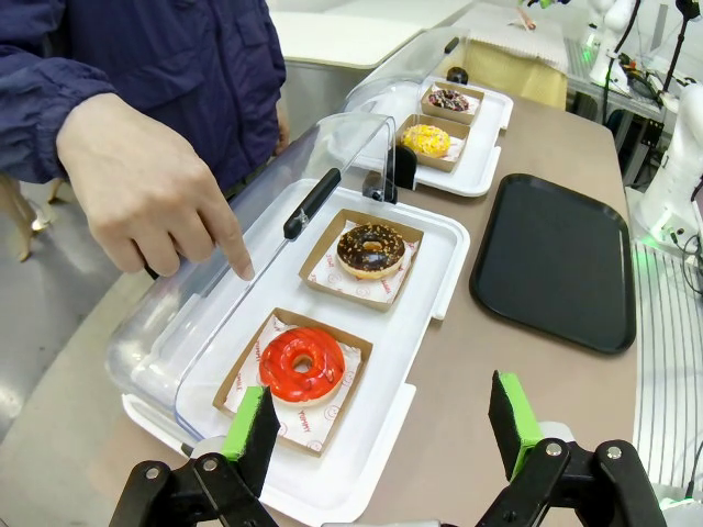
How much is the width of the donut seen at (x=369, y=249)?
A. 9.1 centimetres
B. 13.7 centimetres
A. 9.1 centimetres
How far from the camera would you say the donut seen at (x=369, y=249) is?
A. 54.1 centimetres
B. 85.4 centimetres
A. 54.1 centimetres
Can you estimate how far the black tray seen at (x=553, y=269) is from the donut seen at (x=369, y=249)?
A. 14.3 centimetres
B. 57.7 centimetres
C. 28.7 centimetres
C. 28.7 centimetres
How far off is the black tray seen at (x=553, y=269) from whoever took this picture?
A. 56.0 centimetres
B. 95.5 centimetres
A. 56.0 centimetres
